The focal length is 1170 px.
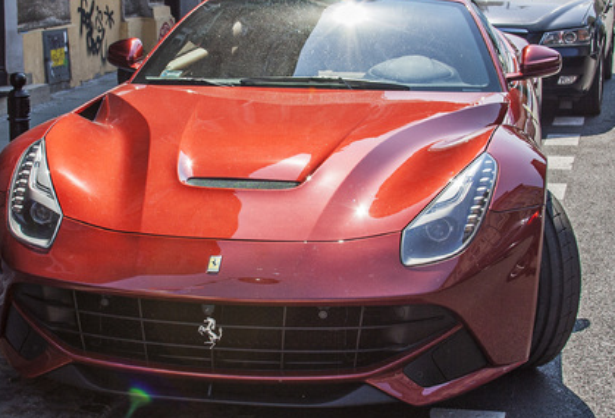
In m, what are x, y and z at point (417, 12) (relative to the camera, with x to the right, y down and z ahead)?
(0.51, -0.91, 5.47)

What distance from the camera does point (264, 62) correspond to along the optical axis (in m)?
5.16

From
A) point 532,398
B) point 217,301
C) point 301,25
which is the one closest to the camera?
point 217,301

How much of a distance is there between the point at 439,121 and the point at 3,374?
1.87m

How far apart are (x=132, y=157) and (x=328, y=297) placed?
101cm

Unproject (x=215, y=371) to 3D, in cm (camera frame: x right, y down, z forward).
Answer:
(-29, 51, 366)

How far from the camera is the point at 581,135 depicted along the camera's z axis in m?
10.00

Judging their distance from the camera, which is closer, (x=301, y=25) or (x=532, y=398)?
(x=532, y=398)

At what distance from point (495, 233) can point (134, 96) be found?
1783mm

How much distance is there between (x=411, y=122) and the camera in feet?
14.2

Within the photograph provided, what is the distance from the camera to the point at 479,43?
526 cm

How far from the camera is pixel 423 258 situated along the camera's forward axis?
3.66 meters

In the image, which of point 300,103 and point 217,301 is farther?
point 300,103

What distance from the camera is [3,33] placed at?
11.1 metres

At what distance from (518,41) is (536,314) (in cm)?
418

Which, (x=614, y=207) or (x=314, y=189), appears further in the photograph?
(x=614, y=207)

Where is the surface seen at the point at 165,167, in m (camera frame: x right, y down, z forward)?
(-0.49, -0.14, 4.01)

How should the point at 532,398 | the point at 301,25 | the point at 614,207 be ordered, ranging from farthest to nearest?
the point at 614,207 → the point at 301,25 → the point at 532,398

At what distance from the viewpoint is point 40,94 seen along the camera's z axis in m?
11.3

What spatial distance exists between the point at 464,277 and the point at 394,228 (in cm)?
27

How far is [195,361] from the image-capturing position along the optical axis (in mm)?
3684

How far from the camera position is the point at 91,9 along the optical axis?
42.4 ft

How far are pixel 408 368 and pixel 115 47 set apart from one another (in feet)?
8.97
